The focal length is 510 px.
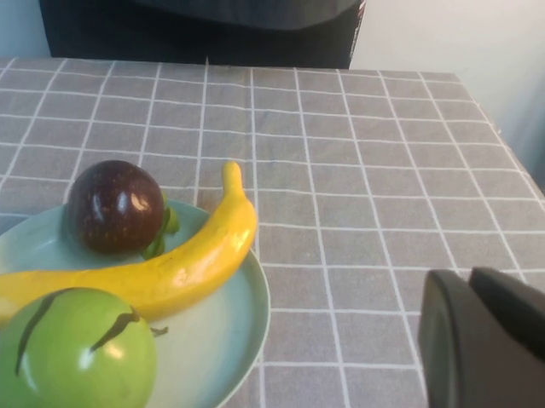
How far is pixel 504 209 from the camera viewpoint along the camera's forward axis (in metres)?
0.460

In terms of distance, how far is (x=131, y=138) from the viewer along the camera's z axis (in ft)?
1.517

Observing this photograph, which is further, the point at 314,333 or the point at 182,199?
the point at 182,199

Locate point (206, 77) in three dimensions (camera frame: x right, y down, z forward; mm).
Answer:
(-72, -140, 566)

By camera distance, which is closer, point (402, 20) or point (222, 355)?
point (222, 355)

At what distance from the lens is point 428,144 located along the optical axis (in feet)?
1.723

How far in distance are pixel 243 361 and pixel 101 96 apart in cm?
32.5

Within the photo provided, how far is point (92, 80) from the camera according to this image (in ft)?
1.731

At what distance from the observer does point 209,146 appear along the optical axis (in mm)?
471

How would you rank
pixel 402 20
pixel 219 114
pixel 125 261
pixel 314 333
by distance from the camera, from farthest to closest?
pixel 402 20, pixel 219 114, pixel 125 261, pixel 314 333

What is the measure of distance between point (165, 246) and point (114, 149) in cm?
13.1

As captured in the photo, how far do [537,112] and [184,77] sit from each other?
2.300 ft

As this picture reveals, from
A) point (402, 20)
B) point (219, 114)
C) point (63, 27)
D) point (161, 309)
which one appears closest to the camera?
point (161, 309)

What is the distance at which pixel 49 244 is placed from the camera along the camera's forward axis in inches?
13.86

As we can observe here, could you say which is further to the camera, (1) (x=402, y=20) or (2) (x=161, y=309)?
(1) (x=402, y=20)

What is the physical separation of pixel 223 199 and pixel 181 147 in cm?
12.8

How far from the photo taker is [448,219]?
43.8 centimetres

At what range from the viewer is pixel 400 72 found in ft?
2.099

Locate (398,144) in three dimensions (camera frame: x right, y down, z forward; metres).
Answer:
(0.126, -0.060, 0.518)

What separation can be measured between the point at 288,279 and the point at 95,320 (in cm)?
15.9

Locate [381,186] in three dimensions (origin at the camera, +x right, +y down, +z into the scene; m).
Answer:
(0.098, -0.016, 0.462)

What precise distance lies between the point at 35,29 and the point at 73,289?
53.4cm

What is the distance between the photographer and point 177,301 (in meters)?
0.299
